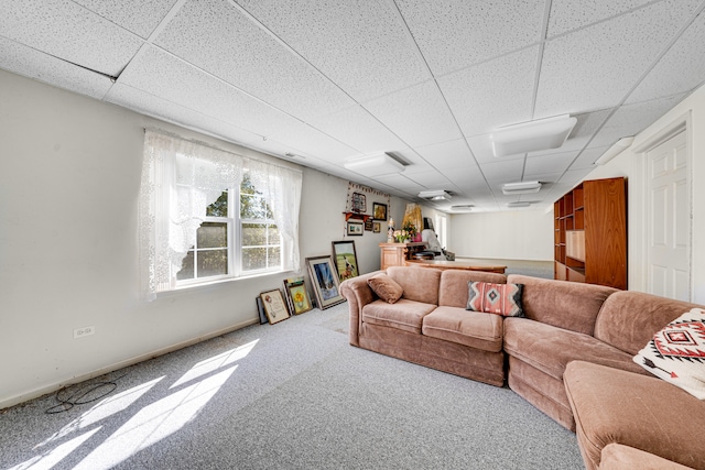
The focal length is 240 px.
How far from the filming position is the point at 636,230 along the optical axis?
8.86 feet

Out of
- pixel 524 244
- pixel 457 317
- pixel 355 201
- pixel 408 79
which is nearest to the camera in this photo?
pixel 408 79

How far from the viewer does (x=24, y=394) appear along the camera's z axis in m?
1.79

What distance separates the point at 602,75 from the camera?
65.3 inches

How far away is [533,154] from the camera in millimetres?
3293

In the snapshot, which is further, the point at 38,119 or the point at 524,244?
the point at 524,244

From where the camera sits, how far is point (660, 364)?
4.41 feet

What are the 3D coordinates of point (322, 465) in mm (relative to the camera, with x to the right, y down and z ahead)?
(-165, 1254, 1329)

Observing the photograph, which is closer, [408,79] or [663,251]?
[408,79]

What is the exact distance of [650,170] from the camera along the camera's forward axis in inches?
101

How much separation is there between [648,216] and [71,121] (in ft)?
17.9

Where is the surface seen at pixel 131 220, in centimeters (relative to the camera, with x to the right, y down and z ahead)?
(-207, -13, 228)

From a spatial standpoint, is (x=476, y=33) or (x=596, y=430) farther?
(x=476, y=33)

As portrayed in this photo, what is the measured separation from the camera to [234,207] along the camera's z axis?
318 cm

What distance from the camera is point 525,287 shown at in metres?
2.40

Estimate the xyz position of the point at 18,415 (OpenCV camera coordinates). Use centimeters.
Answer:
(-227, 123, 166)

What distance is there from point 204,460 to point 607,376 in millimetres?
2248

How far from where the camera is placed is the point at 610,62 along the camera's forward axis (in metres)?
1.53

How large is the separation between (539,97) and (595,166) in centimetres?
303

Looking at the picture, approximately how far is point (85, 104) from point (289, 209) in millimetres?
2201

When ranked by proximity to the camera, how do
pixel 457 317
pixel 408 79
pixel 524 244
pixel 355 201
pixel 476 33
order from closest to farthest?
pixel 476 33 < pixel 408 79 < pixel 457 317 < pixel 355 201 < pixel 524 244

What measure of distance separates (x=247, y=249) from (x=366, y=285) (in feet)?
5.73

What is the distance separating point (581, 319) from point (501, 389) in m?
0.87
